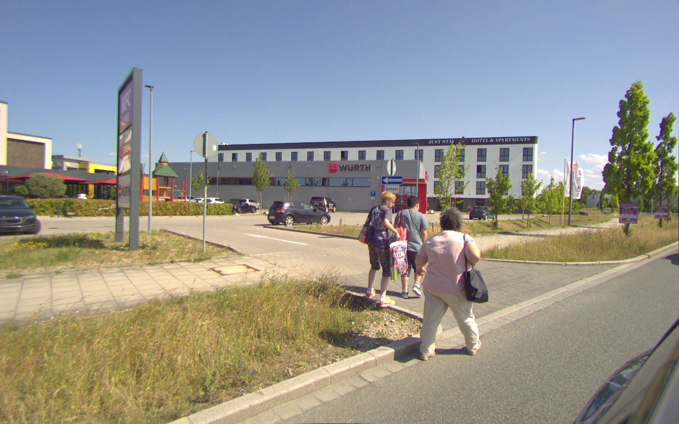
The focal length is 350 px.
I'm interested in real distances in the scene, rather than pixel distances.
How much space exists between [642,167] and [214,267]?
17.3 metres

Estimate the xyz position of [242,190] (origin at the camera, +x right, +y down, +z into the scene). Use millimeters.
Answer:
(-13696, -2450, 52215)

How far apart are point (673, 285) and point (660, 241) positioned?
8.28 m

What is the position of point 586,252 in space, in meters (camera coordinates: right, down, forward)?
(7.76, 1.31, 10.81)

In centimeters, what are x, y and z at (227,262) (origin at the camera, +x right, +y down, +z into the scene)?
(-244, 119, 797)

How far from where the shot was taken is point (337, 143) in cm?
7871

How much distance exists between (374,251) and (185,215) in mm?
25881

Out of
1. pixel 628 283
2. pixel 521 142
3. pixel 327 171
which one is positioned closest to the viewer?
pixel 628 283

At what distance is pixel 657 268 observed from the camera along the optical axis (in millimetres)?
8705

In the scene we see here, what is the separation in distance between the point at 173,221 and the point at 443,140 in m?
60.5

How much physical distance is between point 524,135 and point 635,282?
2699 inches

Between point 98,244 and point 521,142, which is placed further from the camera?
point 521,142

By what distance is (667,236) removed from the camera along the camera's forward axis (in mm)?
14141

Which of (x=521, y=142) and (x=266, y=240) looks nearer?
(x=266, y=240)

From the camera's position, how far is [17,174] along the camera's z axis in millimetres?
30194

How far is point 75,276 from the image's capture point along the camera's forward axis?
6202mm

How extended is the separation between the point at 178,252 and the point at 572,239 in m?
12.9

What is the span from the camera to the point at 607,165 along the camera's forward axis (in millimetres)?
15935

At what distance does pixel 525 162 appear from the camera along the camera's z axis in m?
66.9

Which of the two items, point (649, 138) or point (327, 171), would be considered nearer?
point (649, 138)

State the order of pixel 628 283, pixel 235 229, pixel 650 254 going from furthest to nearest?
pixel 235 229
pixel 650 254
pixel 628 283

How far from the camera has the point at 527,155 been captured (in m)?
67.2

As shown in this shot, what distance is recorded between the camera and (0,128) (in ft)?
105
